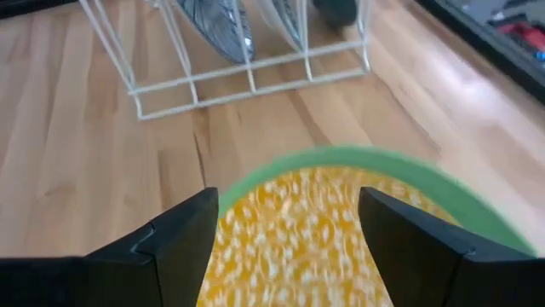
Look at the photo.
Input: Could you tell me how far to the left or right the yellowish patterned plate seen at column 315, row 230 is from the fingers, in cm?
Output: 2.7 to the right
Input: How much further along its pointing direction must the tool tip go to reach the level of the yellowish patterned plate seen at column 315, row 230, in cm?
Output: 9.5
